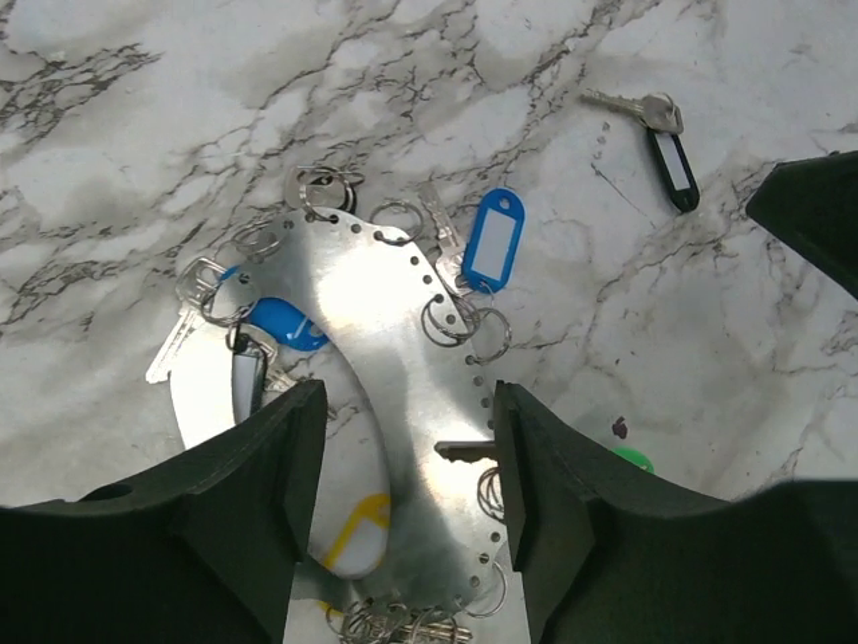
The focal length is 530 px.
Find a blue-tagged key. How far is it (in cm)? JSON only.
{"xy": [492, 244], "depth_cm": 23.3}
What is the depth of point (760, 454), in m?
0.25
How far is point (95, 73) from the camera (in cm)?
21.2
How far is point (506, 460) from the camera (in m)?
0.13
